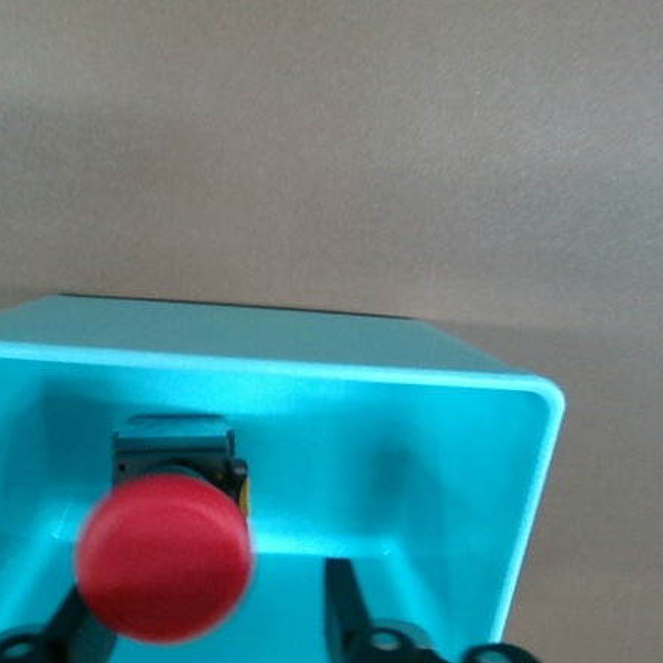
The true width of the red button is 4.1 cm.
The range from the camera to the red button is 14.1 cm.
